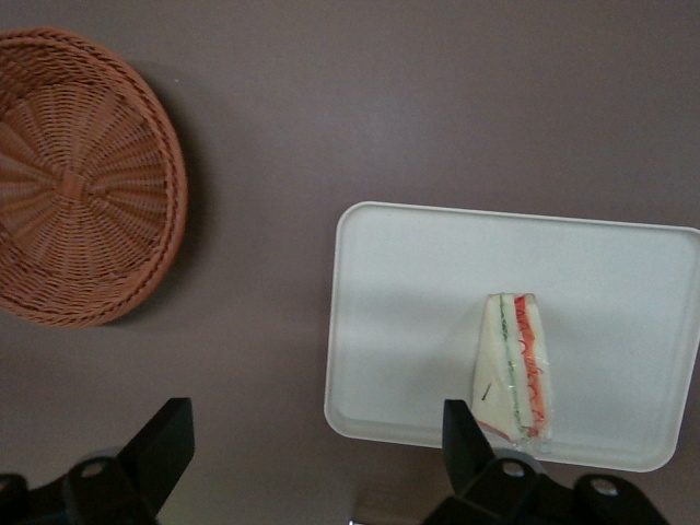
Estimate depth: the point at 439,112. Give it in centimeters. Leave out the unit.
42.6

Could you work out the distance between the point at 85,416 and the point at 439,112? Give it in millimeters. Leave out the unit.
542

